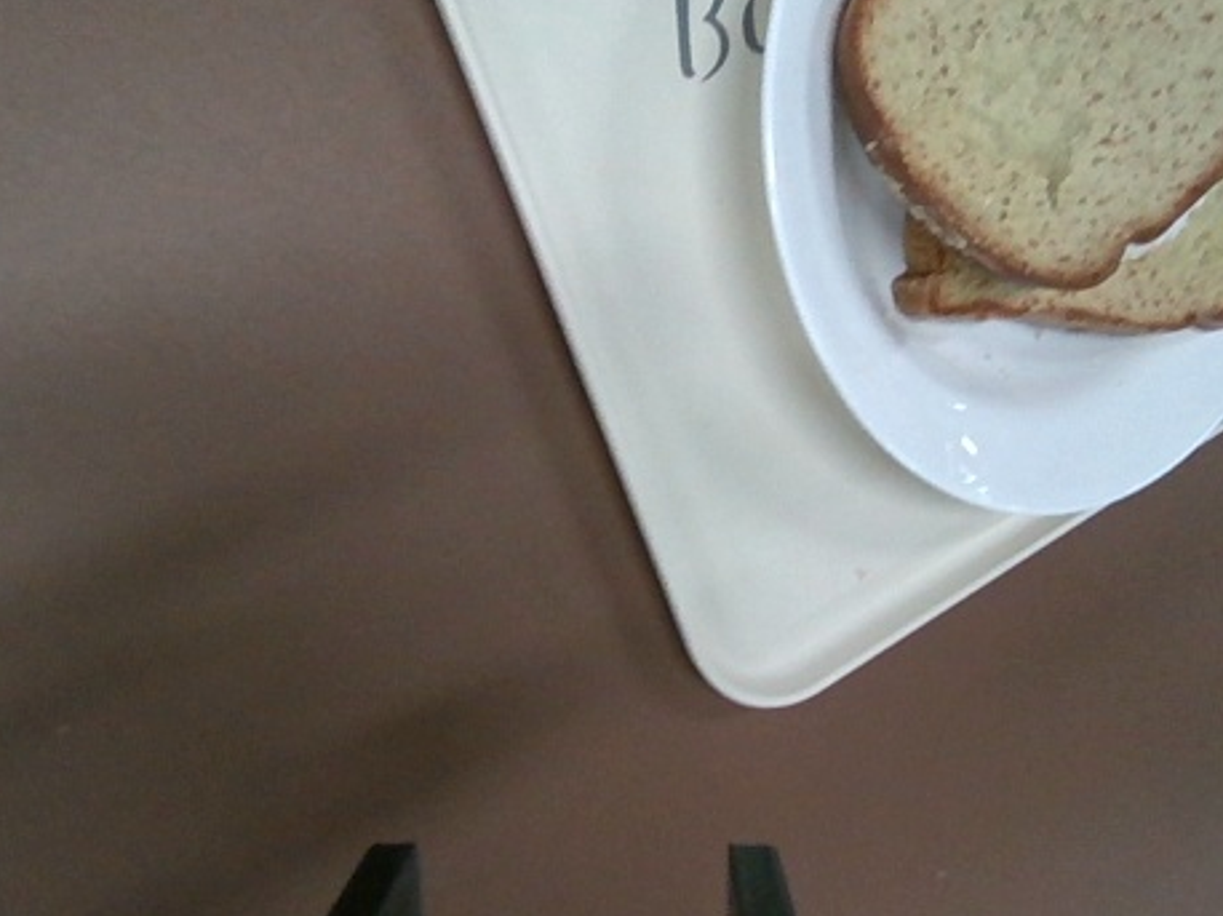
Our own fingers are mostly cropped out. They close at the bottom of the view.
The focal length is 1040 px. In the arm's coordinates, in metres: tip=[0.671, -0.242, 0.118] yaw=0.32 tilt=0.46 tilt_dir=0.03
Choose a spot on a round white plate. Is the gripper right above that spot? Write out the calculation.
Round white plate: at (1016, 415)
Going straight down, the gripper lands at: (398, 656)
Error right in the image ≈ 0.204 m
Error up in the image ≈ 0.050 m
Image right, in the arm's axes = (cos(yaw), sin(yaw)) = (cos(0.32), sin(0.32)) = (0.949, 0.315)
Image up, in the arm's axes = (-sin(yaw), cos(yaw)) = (-0.315, 0.949)
Move = error right × image right + error up × image up = 0.204 × (0.949, 0.315) + 0.050 × (-0.315, 0.949) = (0.178, 0.112) m
Target = tip + move = (0.671, -0.242) + (0.178, 0.112) = (0.849, -0.130) m
Distance to move = √(0.178² + 0.112²) = 0.210 m
Lined up (within 0.02 m)? 0.210 ≥ 0.02, so no
